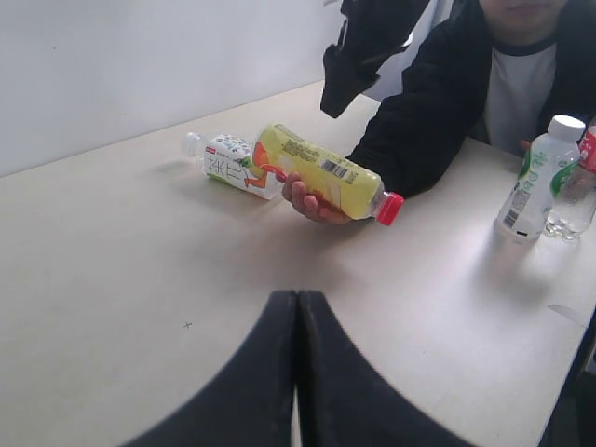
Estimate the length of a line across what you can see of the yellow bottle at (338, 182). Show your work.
True size ≈ 18.4 cm
Edge pixels: (256, 140), (396, 213)
Size in the image = √((396 − 256)² + (213 − 140)²) = 158 px
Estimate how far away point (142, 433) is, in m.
0.379
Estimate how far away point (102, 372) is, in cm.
42.0
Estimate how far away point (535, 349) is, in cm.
49.2
